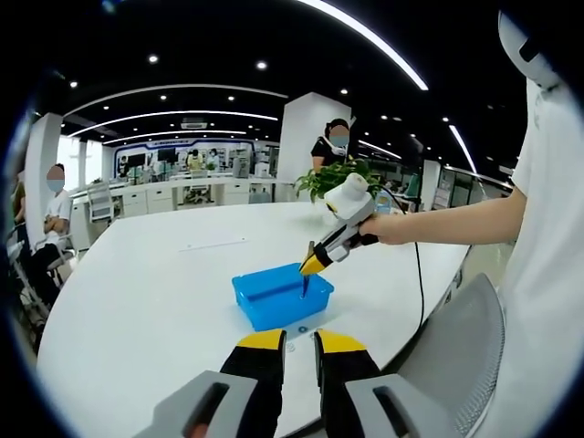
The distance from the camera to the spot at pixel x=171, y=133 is 14.2 ft.
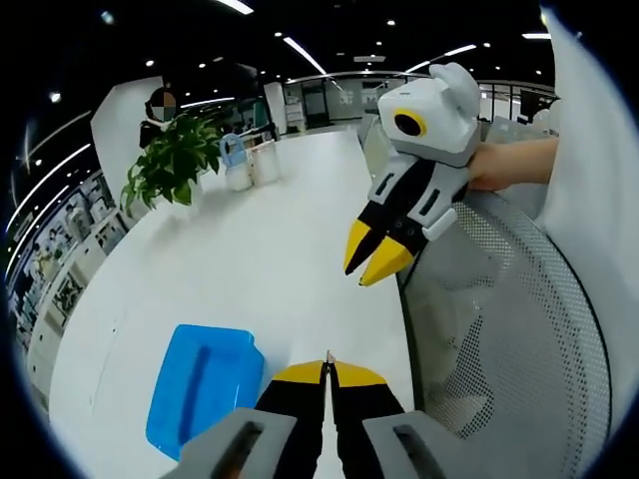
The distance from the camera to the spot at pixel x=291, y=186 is 2.0 ft.
